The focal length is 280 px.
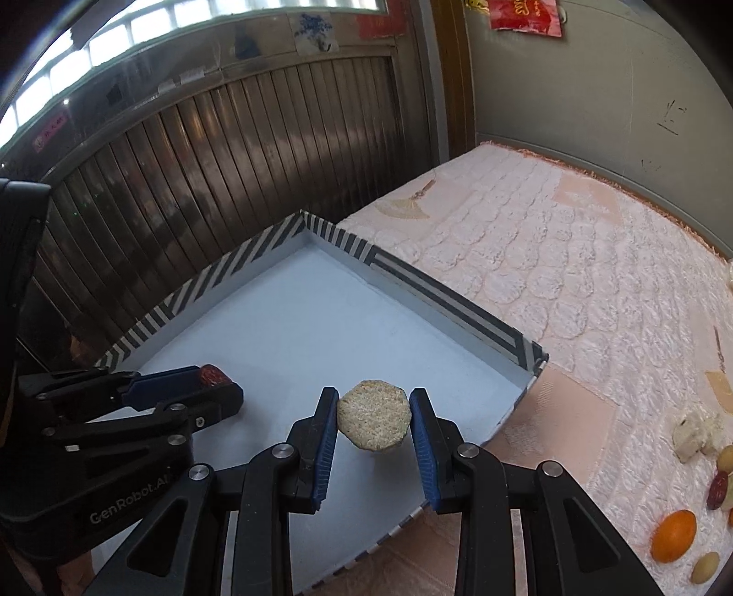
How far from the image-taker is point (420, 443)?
0.092m

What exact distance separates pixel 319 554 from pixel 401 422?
78 mm

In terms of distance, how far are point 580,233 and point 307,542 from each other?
1.109 ft

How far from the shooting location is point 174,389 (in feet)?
0.432

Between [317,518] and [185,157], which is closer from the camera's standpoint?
[317,518]

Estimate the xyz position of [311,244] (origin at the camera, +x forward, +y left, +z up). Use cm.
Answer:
(25.0, 5.2, 7.5)

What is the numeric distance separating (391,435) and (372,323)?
9.1cm

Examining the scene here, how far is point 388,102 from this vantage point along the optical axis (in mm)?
398

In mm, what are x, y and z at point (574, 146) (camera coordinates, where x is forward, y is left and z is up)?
(394, -447, 384)

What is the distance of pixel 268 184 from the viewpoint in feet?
1.110

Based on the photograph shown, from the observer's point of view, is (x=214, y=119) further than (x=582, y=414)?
Yes

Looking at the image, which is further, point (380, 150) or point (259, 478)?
point (380, 150)

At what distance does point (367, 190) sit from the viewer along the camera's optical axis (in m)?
0.478

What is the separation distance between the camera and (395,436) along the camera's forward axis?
4.10 inches

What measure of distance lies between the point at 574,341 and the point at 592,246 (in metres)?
0.133

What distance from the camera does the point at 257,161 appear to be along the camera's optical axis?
306 mm

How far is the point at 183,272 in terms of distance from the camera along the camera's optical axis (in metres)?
0.302
